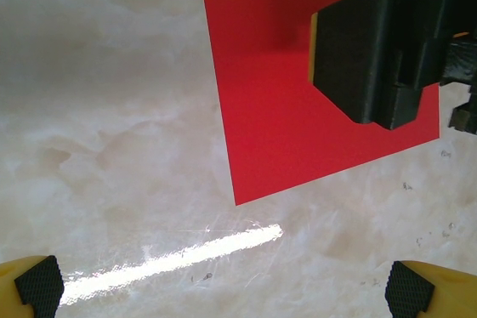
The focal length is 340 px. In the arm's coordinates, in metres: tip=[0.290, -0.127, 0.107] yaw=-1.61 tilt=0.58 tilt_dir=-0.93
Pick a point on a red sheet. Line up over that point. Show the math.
Red sheet: pixel (288, 137)
Where the gripper would land: (142, 200)
Offset right in the image ~ 0.094 m
Offset up in the image ~ 0.033 m
Image right, in the arm's axes = (cos(yaw), sin(yaw)) = (cos(-1.61), sin(-1.61)) = (-0.039, -0.999)
Image up, in the arm's axes = (-sin(yaw), cos(yaw)) = (0.999, -0.039)
Move = offset right * image right + offset up * image up = 0.094 * (-0.039, -0.999) + 0.033 * (0.999, -0.039) = (0.029, -0.095) m
Target = tip + move = (0.290, -0.127) + (0.029, -0.095) = (0.319, -0.222) m
Length of the move = sqrt(0.029**2 + (-0.095)**2) = 0.099 m
Lined up already (within 0.02 m)? 0.099 >= 0.02, so no
